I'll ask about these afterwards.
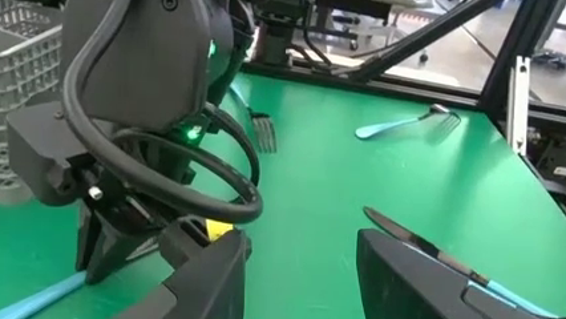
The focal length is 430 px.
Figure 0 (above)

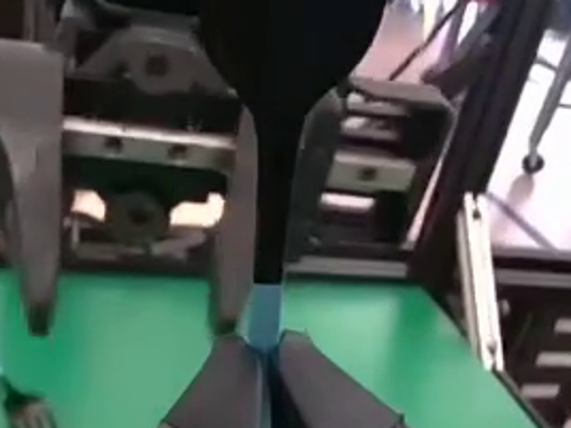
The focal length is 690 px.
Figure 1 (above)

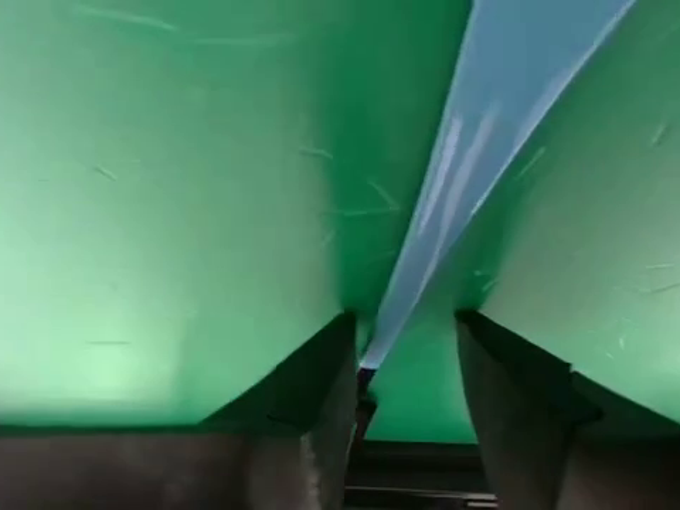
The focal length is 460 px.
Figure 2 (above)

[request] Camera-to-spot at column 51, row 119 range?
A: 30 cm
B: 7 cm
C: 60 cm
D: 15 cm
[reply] B
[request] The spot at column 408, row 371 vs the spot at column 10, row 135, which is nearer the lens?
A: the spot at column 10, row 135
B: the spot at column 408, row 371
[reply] A
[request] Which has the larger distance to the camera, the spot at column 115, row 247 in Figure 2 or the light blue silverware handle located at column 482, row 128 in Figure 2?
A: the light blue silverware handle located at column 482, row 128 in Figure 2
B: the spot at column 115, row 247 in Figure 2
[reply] B
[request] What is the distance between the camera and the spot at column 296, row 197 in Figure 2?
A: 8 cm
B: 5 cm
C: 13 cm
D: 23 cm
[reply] A
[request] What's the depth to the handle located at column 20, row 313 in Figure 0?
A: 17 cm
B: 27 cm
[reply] B
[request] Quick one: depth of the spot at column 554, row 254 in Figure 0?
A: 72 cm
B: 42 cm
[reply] B
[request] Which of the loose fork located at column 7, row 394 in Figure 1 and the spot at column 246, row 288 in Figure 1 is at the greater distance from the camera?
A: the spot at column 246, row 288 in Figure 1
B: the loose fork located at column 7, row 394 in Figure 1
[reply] B
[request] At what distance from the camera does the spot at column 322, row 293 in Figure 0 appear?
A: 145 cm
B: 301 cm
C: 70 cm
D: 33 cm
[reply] D
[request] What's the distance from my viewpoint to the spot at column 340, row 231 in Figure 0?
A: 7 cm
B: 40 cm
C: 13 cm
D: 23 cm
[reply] B
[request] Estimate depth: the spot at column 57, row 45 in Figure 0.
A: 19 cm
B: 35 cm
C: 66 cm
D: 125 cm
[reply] B
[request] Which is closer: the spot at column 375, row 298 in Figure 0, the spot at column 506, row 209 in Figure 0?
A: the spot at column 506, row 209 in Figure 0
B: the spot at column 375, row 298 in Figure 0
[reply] B
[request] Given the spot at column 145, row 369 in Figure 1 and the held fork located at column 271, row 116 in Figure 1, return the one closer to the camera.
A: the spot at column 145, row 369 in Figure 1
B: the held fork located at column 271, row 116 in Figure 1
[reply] B
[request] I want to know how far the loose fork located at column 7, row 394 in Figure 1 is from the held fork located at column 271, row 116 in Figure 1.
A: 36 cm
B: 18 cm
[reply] A
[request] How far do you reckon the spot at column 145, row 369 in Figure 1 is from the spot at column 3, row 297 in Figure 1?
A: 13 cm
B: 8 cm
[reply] A
